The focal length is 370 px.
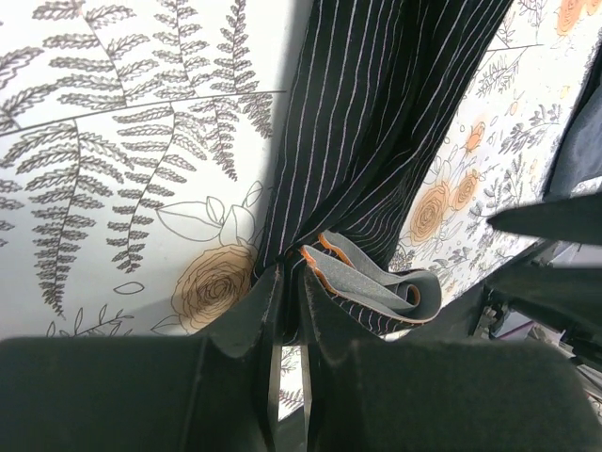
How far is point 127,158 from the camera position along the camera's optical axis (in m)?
0.10

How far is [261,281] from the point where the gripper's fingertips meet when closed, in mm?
29

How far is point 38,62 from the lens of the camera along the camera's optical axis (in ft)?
0.27

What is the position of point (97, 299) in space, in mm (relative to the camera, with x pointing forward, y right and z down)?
(114, -61, 22)

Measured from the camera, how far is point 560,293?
116mm

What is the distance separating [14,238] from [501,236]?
370 millimetres

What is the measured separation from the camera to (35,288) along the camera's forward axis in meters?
0.10

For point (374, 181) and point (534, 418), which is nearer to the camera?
point (534, 418)

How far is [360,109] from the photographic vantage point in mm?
129

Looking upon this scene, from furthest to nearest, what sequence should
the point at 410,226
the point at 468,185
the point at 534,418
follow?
the point at 468,185 > the point at 410,226 > the point at 534,418

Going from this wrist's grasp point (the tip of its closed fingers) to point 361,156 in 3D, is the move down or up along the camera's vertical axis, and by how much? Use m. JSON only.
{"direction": "up", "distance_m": 0.045}

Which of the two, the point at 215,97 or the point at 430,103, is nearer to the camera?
the point at 215,97

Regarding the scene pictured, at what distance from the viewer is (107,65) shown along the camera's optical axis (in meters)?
0.09

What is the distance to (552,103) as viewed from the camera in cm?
29.0

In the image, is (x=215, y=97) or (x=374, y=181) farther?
(x=374, y=181)

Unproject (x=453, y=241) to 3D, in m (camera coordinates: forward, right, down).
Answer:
(0.276, 0.120, 0.009)

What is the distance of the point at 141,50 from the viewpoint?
9.3cm

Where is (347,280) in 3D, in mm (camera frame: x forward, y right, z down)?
(149, 22, 20)

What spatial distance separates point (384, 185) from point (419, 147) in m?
0.02

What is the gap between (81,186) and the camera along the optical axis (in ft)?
0.32

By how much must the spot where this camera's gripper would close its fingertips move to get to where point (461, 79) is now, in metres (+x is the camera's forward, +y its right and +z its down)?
(0.002, 0.071, -0.080)

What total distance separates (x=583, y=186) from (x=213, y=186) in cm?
53.8

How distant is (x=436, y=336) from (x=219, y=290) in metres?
0.27

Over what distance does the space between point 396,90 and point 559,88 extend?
0.23m

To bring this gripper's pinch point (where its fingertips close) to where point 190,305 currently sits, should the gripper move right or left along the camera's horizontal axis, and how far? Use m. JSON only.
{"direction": "left", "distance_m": 0.038}

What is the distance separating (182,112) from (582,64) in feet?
1.12

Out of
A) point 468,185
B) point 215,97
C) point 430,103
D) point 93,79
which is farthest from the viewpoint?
point 468,185
